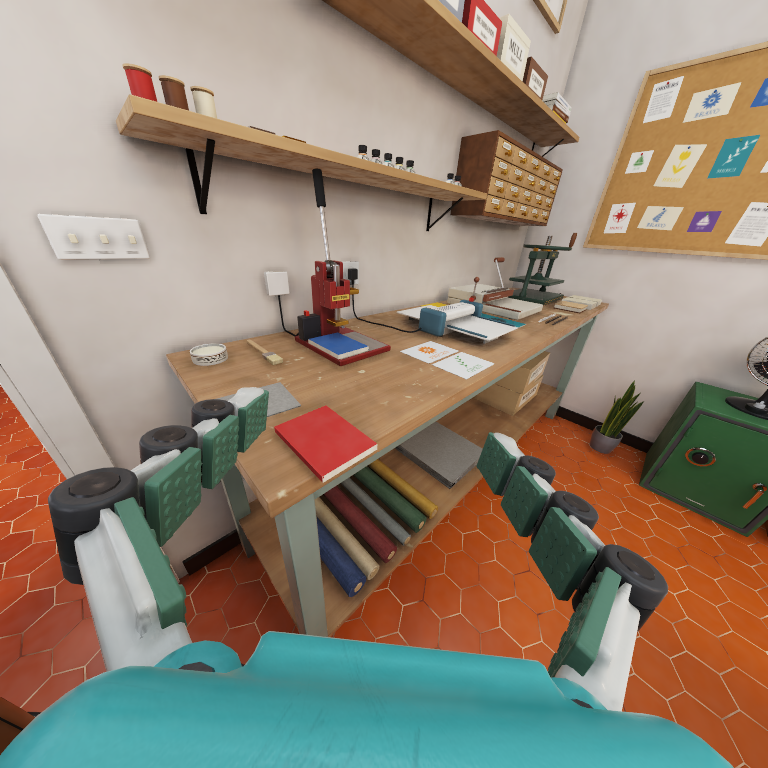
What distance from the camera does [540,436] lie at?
1940 millimetres

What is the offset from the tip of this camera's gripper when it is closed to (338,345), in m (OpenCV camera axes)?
(-0.125, -0.133, 0.627)

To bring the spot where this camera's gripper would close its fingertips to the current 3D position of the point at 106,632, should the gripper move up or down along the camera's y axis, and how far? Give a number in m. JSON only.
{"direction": "down", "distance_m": 0.018}

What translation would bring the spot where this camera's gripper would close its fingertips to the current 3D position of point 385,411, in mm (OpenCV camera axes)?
(6, 31, 407)

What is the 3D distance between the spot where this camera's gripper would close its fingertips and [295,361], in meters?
0.64

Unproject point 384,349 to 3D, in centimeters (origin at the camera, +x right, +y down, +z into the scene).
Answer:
(0.1, -10.2, 81.6)

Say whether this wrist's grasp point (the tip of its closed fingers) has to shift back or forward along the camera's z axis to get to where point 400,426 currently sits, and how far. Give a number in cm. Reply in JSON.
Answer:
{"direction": "forward", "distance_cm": 37.1}

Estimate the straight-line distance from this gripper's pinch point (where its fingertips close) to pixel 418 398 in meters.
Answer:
0.47

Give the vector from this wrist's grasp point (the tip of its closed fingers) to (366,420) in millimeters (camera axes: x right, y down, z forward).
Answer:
(-30, 45, 377)

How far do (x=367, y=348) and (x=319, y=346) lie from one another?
134 mm

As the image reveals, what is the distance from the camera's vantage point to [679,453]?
4.653 feet

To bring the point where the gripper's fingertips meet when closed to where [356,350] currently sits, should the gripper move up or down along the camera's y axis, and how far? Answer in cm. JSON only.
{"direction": "up", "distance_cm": 11.6}

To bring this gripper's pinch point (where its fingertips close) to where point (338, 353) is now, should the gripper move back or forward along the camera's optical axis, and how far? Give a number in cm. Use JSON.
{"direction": "forward", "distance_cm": 57.7}

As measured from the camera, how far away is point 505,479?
0.13 m

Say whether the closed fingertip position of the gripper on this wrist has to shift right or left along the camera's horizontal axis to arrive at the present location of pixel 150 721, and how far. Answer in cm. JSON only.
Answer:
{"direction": "left", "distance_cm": 2.0}

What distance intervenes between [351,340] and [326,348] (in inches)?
3.72

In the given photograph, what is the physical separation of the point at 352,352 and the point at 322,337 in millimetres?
136

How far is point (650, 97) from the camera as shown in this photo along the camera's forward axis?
54.92 inches

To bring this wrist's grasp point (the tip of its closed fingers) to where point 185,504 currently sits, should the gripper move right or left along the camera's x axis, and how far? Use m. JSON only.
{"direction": "left", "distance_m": 0.058}

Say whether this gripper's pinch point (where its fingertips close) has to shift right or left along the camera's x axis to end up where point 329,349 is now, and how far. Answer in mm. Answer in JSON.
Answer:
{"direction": "left", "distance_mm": 144}
